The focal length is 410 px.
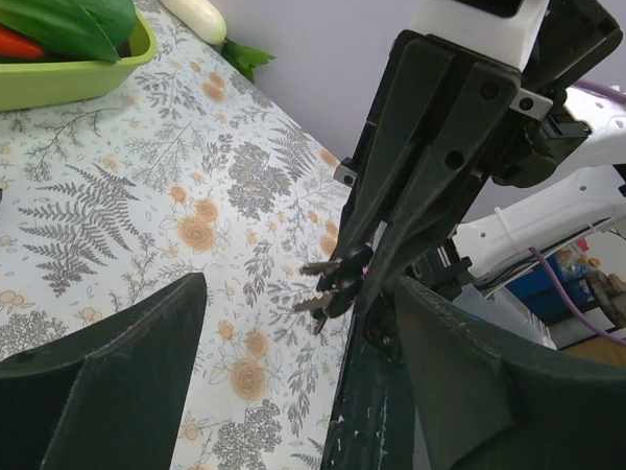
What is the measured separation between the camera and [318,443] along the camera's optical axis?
425 millimetres

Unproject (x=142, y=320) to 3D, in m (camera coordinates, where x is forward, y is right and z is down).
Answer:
(0.097, -0.041, 0.020)

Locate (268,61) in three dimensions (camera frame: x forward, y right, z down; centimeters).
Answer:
(74.0, -8.1, -31.6)

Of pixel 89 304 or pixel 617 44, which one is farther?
pixel 89 304

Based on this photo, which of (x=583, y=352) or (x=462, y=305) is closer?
(x=462, y=305)

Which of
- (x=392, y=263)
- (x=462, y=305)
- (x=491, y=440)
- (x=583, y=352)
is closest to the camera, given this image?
(x=491, y=440)

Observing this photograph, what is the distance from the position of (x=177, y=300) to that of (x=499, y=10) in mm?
180

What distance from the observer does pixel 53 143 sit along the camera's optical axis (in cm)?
40.9

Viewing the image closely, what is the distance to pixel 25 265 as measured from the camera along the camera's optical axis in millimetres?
332

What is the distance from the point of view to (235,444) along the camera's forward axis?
1.207 feet

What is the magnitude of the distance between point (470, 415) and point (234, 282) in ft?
1.320

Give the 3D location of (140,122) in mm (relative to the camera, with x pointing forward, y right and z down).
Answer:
(502, -215, -140)

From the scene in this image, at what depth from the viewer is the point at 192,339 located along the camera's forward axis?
5.28 inches

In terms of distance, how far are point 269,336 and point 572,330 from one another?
2.344m

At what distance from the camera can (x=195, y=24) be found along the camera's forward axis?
68.2 cm

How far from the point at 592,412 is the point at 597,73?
2.290 feet

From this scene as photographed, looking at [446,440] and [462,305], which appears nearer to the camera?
[446,440]

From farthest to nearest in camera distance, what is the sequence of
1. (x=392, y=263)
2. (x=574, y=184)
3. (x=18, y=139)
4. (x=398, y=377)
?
(x=398, y=377) > (x=574, y=184) > (x=18, y=139) > (x=392, y=263)

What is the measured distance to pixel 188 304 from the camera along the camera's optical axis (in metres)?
0.129

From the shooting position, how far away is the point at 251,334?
444mm

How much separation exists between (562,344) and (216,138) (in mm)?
2353

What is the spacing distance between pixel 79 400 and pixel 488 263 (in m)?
0.533

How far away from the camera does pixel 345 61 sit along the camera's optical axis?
28.24 inches
